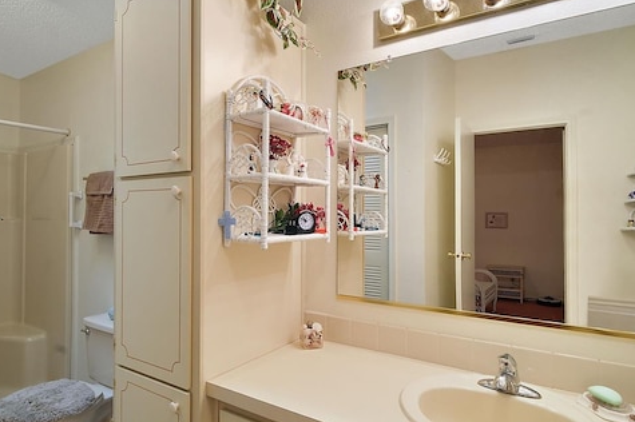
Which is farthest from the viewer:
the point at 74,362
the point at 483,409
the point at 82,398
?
the point at 74,362

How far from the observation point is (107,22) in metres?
2.17

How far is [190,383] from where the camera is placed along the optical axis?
45.6 inches

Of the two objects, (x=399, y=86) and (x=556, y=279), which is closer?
(x=556, y=279)

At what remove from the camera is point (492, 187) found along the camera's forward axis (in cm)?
134

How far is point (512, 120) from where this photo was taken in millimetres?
1311

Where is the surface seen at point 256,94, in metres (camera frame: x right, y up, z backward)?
(-0.21, 0.40, -1.27)

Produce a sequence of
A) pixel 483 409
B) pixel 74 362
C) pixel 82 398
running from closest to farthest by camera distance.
pixel 483 409, pixel 82 398, pixel 74 362

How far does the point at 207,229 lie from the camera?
45.8 inches

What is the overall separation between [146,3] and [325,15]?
0.73 meters

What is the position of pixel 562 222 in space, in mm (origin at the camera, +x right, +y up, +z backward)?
(752, -36, -1248)

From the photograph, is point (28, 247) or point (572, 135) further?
point (28, 247)

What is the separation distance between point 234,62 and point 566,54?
1042 mm

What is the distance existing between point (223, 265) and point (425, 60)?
1.05 m

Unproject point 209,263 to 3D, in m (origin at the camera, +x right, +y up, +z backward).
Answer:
(-0.35, -0.17, -1.17)

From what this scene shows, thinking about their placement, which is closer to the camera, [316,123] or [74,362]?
[316,123]

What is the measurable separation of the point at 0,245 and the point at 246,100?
277 cm

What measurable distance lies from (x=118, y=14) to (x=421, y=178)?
1.30 meters

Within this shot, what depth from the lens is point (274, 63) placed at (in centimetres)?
147

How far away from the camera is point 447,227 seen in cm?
139

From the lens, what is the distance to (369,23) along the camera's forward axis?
5.05ft

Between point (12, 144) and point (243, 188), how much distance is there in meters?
2.74

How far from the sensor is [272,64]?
1455 mm
